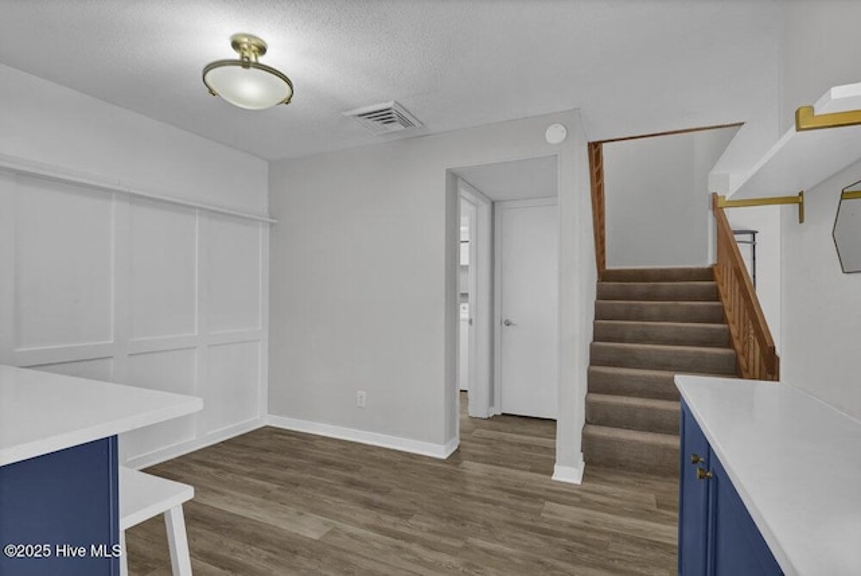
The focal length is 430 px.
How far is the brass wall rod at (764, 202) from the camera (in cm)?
153.0
